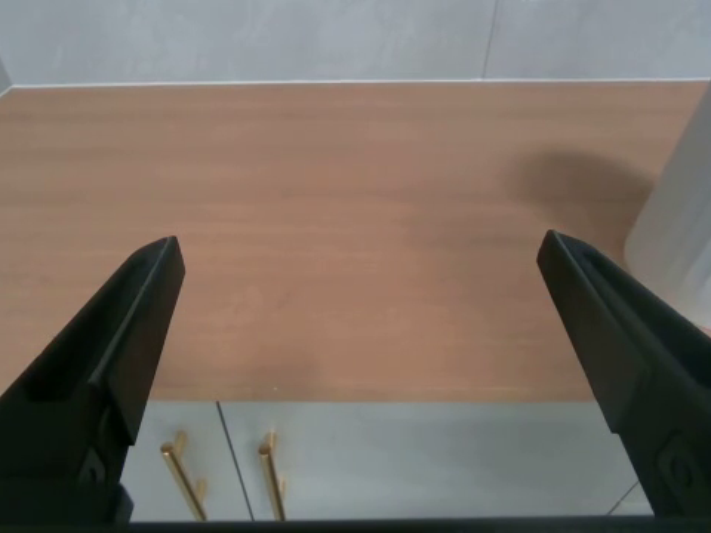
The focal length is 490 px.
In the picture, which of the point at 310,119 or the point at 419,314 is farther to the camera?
the point at 310,119

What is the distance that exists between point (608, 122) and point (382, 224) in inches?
15.91

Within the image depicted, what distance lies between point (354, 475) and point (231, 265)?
218mm

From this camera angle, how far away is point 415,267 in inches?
17.22

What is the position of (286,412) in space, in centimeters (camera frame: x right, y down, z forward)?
(-5.0, 10.4, 33.7)

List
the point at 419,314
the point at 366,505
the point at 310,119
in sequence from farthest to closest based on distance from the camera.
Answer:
the point at 310,119, the point at 366,505, the point at 419,314

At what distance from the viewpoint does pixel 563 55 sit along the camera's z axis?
0.759 m

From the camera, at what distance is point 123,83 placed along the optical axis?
752 millimetres

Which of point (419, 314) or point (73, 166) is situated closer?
point (419, 314)

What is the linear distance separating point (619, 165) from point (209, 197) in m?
0.481

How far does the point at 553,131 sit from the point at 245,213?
1.409 ft

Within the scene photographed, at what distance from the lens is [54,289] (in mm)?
403

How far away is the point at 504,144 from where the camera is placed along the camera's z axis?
0.622m

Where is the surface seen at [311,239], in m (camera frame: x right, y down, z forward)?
(-0.044, -0.027, 0.463)

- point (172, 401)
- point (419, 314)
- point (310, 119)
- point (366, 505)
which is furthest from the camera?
point (310, 119)

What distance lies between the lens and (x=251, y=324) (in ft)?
1.245

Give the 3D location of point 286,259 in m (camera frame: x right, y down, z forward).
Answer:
(-0.065, -0.006, 0.439)

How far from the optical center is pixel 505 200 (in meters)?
0.522

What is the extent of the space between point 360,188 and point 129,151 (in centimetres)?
30.1

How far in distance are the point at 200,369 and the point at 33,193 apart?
34.2 centimetres

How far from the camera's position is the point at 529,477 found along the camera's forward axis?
17.16 inches

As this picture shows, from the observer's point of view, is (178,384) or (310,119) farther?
(310,119)

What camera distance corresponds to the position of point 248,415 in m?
0.339
